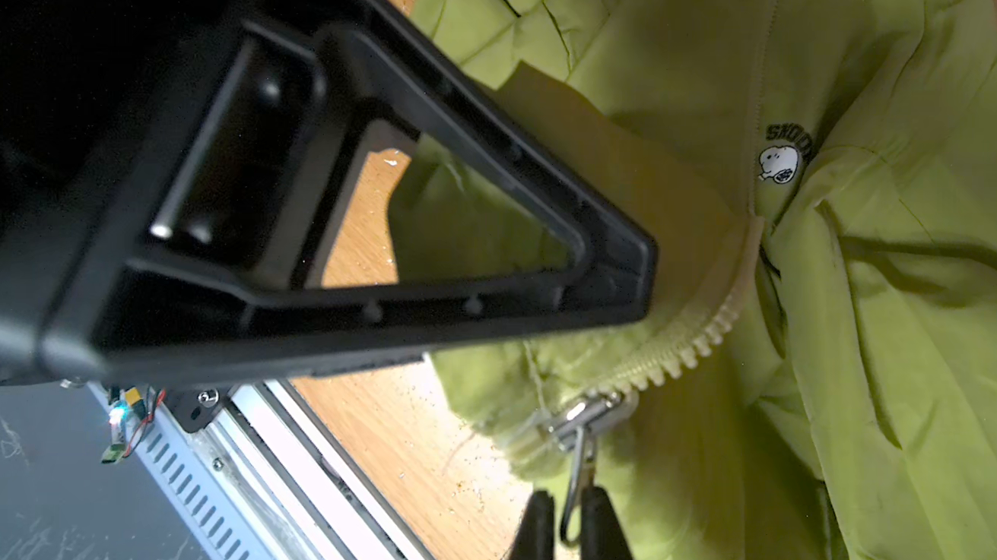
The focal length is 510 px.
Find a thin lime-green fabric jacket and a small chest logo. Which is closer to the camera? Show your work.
Thin lime-green fabric jacket: at (877, 441), depth ≈ 29.1 cm
Small chest logo: at (782, 159), depth ≈ 34.1 cm
Depths: 29.1 < 34.1
Closer: thin lime-green fabric jacket
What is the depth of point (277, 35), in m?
0.07
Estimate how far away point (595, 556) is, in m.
0.07
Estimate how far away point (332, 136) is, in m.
0.08
